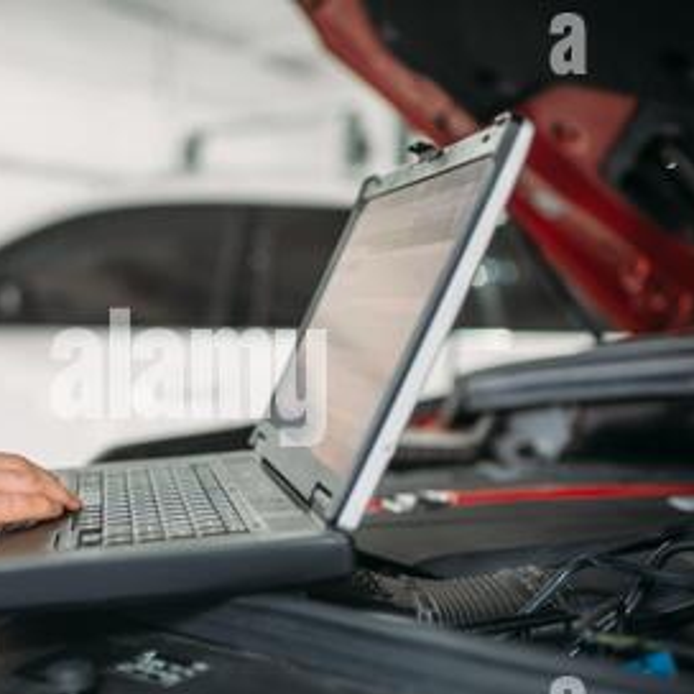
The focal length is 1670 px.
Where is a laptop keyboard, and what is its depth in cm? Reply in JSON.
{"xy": [156, 506], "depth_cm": 97.8}
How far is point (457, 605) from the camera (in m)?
0.949
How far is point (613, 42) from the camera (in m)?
1.414
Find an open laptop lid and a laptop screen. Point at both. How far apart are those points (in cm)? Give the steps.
Open laptop lid: pixel (386, 320), depth ≈ 91.8 cm
Laptop screen: pixel (373, 312), depth ≈ 96.3 cm
Offset across the image ≈ 0.7 cm
Depth offset = 96.3 - 91.8 = 4.5 cm
Straight-line distance = √(offset across the image² + depth offset²) = √(0.7² + 4.5²) = 4.6 cm
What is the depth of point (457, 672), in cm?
79.3
